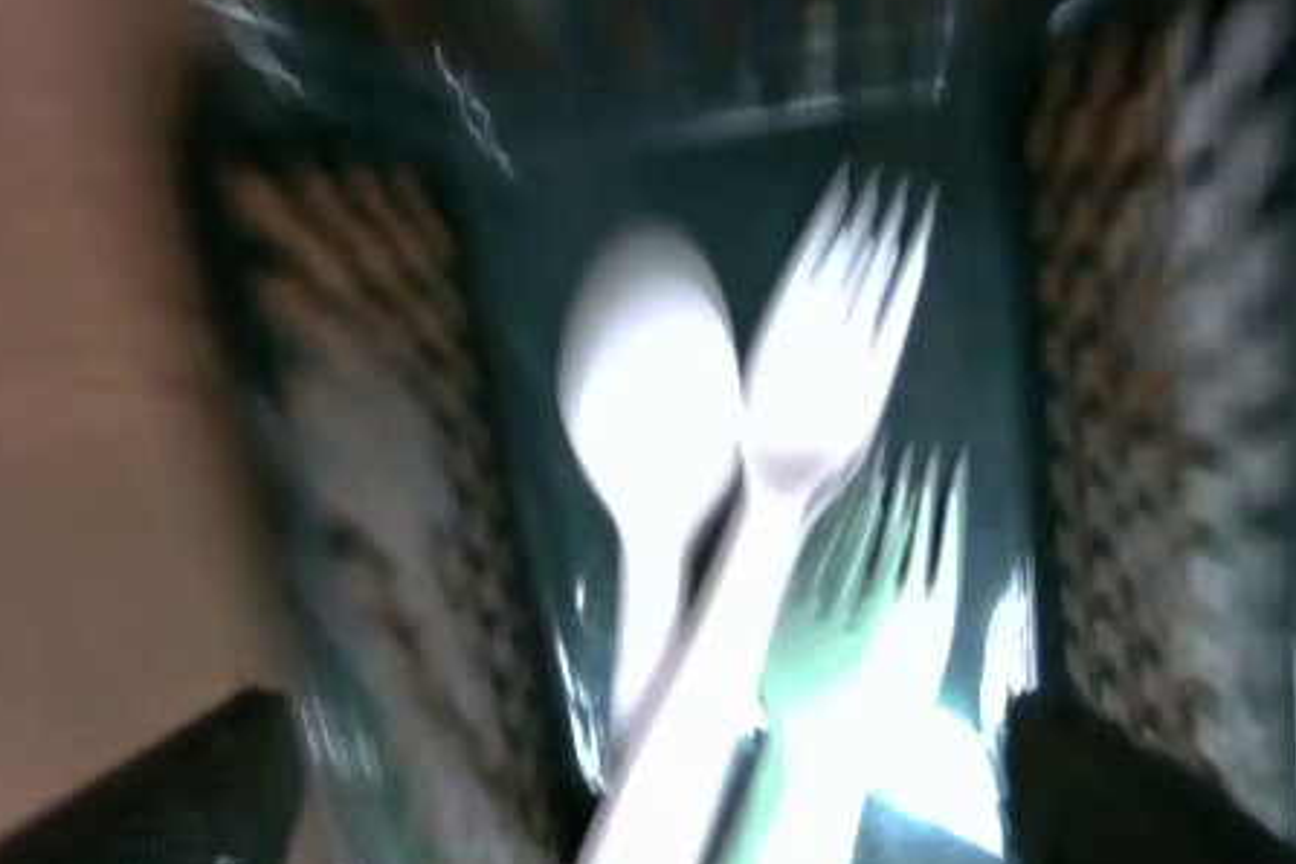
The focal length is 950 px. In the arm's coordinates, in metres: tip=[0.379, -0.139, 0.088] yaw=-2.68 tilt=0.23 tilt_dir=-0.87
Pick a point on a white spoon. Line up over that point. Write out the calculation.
White spoon: at (650, 401)
Going straight down, the gripper lands at: (659, 466)
Gap right in the image ≈ -0.002 m
Gap up in the image ≈ 0.013 m
Image right, in the arm's axes = (cos(yaw), sin(yaw)) = (cos(-2.68), sin(-2.68)) = (-0.895, -0.445)
Image up, in the arm's axes = (-sin(yaw), cos(yaw)) = (0.445, -0.895)
Move = gap right × image right + gap up × image up = -0.002 × (-0.895, -0.445) + 0.013 × (0.445, -0.895) = (0.008, -0.011) m
Goal = tip + move = (0.379, -0.139) + (0.008, -0.011) = (0.387, -0.150) m
Distance to move = √(0.008² + (-0.011)²) = 0.014 m
Lined up before the move (within 0.02 m)? 0.014 < 0.02, so yes
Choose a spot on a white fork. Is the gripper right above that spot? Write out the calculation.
White fork: at (845, 300)
Going straight down, the gripper lands at: (659, 466)
Gap right in the image ≈ 0.034 m
Gap up in the image ≈ 0.033 m
Image right, in the arm's axes = (cos(yaw), sin(yaw)) = (cos(-2.68), sin(-2.68)) = (-0.895, -0.445)
Image up, in the arm's axes = (-sin(yaw), cos(yaw)) = (0.445, -0.895)
Move = gap right × image right + gap up × image up = 0.034 × (-0.895, -0.445) + 0.033 × (0.445, -0.895) = (-0.016, -0.045) m
Goal = tip + move = (0.379, -0.139) + (-0.016, -0.045) = (0.363, -0.184) m
Distance to move = √((-0.016)² + (-0.045)²) = 0.048 m
Lined up (within 0.02 m)? 0.048 ≥ 0.02, so no
